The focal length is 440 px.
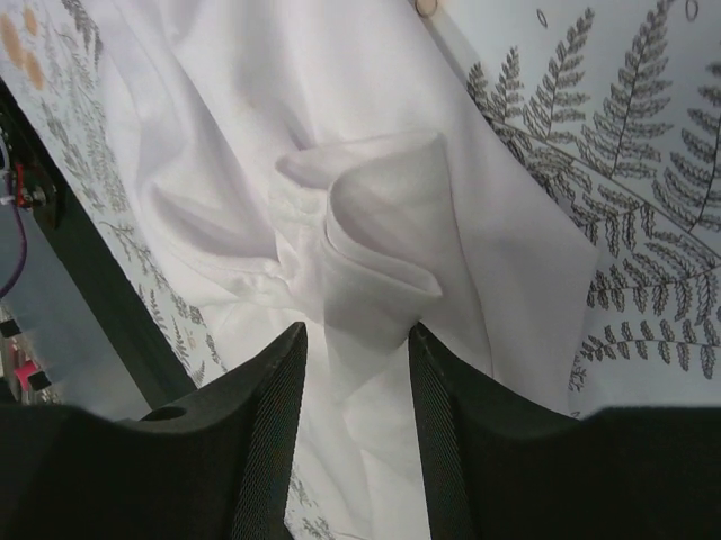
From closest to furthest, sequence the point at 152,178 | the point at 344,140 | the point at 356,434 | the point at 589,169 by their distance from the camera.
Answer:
the point at 589,169
the point at 344,140
the point at 152,178
the point at 356,434

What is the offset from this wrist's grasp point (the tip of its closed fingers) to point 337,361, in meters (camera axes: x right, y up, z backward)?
(-0.008, -0.014, -0.021)

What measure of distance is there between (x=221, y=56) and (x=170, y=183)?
0.05 metres

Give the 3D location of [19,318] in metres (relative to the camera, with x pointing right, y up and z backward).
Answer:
(-0.567, -0.073, -0.727)

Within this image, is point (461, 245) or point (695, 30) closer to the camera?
point (695, 30)

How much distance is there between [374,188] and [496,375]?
0.08 m

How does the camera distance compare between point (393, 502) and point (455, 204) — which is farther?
point (393, 502)

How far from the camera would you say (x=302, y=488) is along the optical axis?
0.987ft

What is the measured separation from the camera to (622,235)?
128 millimetres

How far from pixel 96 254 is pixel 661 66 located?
0.43m

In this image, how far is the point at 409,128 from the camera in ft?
0.45

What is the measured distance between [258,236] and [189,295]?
7.2cm

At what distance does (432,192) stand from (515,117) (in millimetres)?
35

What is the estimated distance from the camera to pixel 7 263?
619 millimetres

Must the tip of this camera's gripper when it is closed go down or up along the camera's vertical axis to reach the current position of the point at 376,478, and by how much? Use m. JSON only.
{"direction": "down", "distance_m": 0.083}

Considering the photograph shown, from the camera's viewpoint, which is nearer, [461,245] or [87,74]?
[461,245]

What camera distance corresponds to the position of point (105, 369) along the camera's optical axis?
0.50m

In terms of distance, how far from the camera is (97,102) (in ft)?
1.00

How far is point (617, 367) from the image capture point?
0.464 feet

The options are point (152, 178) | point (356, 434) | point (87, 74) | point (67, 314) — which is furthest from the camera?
point (67, 314)

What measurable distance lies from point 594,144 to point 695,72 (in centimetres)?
2.7

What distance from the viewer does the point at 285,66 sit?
15.2 cm

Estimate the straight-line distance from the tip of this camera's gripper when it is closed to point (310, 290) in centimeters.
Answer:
2.4

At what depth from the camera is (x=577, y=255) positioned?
13.1 centimetres

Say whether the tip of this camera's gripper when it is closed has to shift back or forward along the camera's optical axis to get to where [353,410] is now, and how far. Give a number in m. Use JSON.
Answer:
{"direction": "forward", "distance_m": 0.054}

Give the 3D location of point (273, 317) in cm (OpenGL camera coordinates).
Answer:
(-4.8, -2.3, -24.2)

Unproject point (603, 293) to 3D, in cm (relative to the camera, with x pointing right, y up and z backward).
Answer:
(7.5, -0.6, -13.7)
